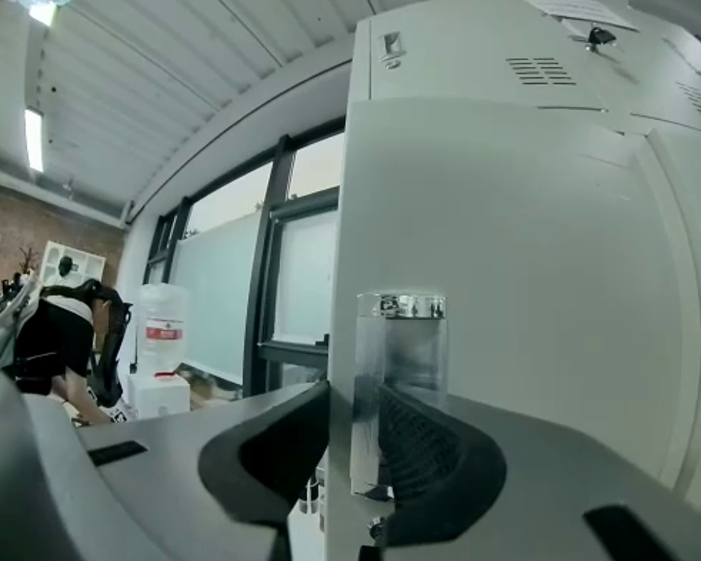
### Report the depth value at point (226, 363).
136.7 centimeters

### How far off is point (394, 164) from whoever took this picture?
13.7 centimeters

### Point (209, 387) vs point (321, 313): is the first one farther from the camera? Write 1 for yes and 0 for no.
1

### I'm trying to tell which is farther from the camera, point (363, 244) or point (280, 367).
point (280, 367)

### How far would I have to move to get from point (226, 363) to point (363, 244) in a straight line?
164.5 centimeters

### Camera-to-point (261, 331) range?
118.3 centimeters

